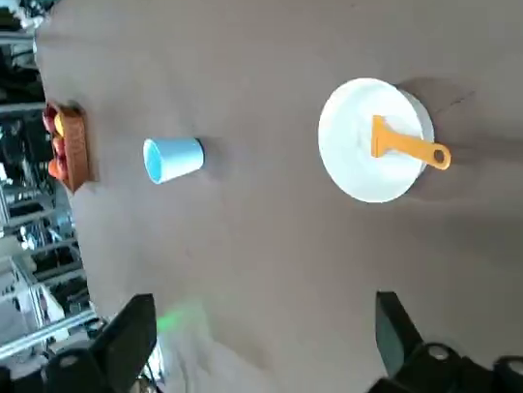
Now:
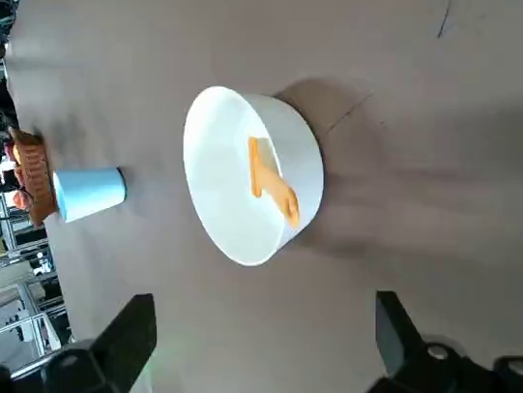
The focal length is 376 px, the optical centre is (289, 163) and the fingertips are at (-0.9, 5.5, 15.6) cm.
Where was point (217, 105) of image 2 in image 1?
[353, 90]
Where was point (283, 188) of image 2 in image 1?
[431, 145]
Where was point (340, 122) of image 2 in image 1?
[451, 107]
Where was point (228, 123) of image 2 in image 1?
[354, 104]
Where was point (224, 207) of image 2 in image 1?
[345, 164]
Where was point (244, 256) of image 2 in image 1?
[368, 196]
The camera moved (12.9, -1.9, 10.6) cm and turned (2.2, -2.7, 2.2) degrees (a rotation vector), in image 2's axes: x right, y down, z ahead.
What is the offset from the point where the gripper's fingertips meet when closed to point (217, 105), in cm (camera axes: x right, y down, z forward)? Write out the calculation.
Same point in image 1: (353, 90)
Lens distortion: small
With the camera's turn undone = (353, 90) rotated by (-2.2, 2.7, -2.2) degrees = (368, 102)
Parallax in x = 368 − 217 = 151 px
Pixels from centre = 368 − 289 = 79 px
Depth = (focal length × move right − pixels from centre × move ahead) / parallax = (376 × 12.9 − 79 × 10.6) / 151 = (4850.4 − 837.4) / 151 = 4013 / 151 = 26.6 cm
Right of the camera = (x − centre x) × depth / focal length = (217 − 289) × 26.6 / 376 = -5.1 cm
Down from the camera = (y − centre y) × depth / focal length = (105 − 163) × 26.6 / 376 = -4.1 cm
From the fingertips = (right, down, depth) − fingertips = (-5.1, -4.1, 26.6) − (-0.9, 5.5, 15.6) = (-4.2, -9.6, 11.0) cm
Would closing now pinch that exact spot? no
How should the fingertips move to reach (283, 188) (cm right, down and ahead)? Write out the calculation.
Same point in image 1: (431, 145)
Lens distortion: small
With the camera's turn undone = (431, 145) rotated by (-2.2, 2.7, -2.2) degrees = (451, 153)
Parallax in x = 451 − 283 = 168 px
Pixels from centre = 451 − 289 = 162 px
Depth = (focal length × move right − pixels from centre × move ahead) / parallax = (376 × 12.9 − 162 × 10.6) / 168 = (4850.4 − 1717.2) / 168 = 3133.2 / 168 = 18.6 cm
Right of the camera = (x − centre x) × depth / focal length = (283 − 289) × 18.6 / 376 = -0.3 cm
Down from the camera = (y − centre y) × depth / focal length = (188 − 163) × 18.6 / 376 = 1.2 cm
From the fingertips = (right, down, depth) − fingertips = (-0.3, 1.2, 18.6) − (-0.9, 5.5, 15.6) = (0.6, -4.3, 3.0) cm
Would closing now pinch that exact spot? no
